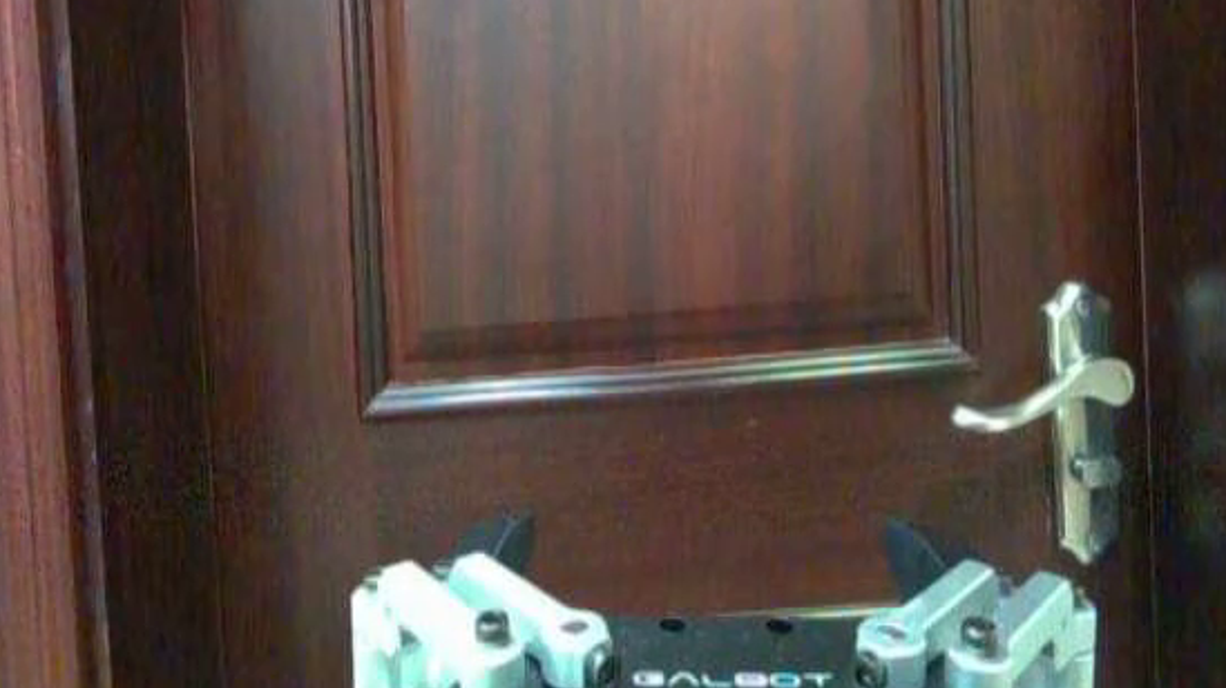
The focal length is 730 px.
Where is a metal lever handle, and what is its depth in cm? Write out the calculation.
Position in the image: (1097, 376)
Endpoints: (951, 417), (1134, 375)
Apparent size = √((1134 - 951)² + (417 - 375)²) = 188 px
Actual size ≈ 11.6 cm
Depth = focal length · actual size / apparent size = 730 · 11.6 / 188 = 45.0 cm
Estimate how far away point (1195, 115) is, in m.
0.445
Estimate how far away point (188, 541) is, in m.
0.500
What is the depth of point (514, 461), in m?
0.521
